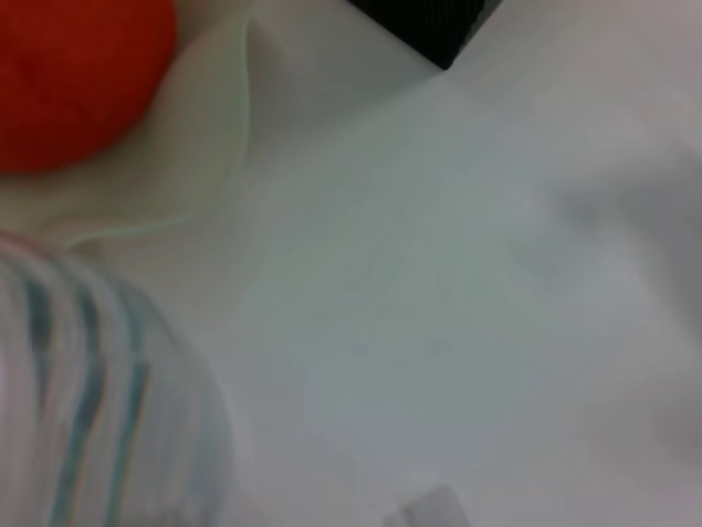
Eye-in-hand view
### What's the camera's distance to the spot at pixel [577, 269]? Tell me briefly.
Close to 0.233 m.

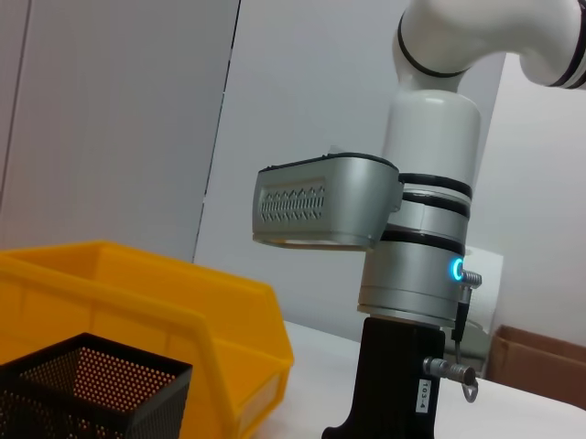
### What's the camera's distance to the spot at pixel [158, 69]? Tell me briefly.
Close to 0.695 m.

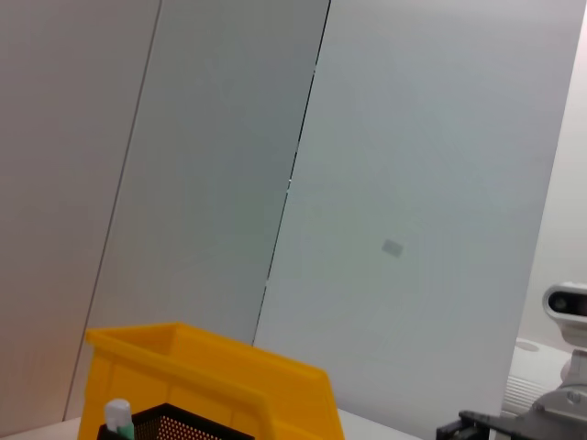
### What's the camera's distance to the spot at pixel [186, 107]? Tell me briefly.
Close to 0.672 m.

